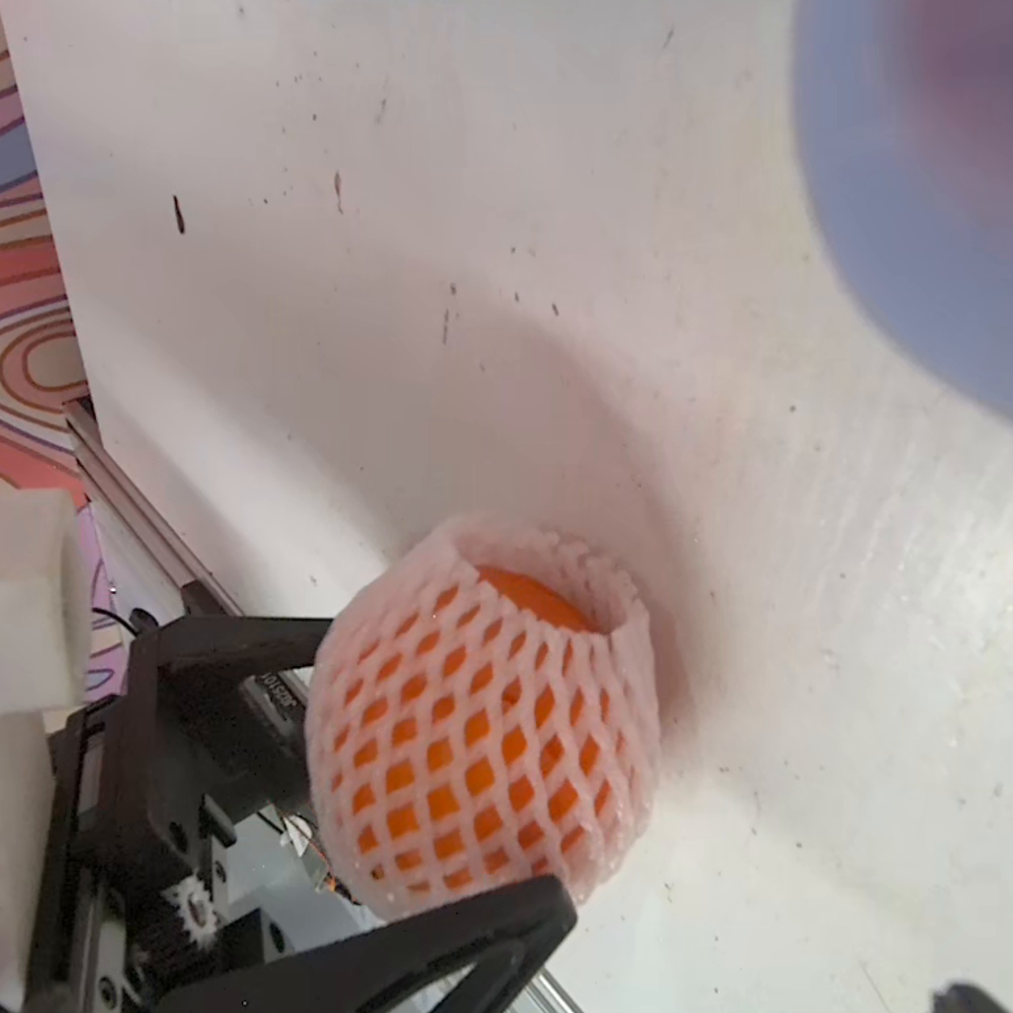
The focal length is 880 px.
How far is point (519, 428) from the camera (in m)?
0.232
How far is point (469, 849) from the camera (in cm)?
19.1
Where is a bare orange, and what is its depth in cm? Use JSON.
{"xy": [524, 597], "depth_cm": 20.6}
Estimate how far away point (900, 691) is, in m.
0.167
